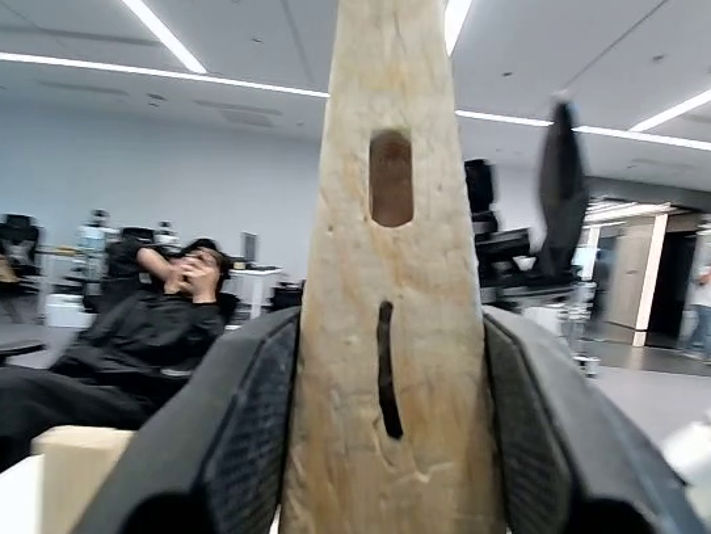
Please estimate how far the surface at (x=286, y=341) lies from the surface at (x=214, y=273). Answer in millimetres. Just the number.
1327
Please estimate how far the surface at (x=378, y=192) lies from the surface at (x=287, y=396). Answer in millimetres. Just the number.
52
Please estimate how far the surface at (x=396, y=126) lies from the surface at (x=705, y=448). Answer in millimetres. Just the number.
328
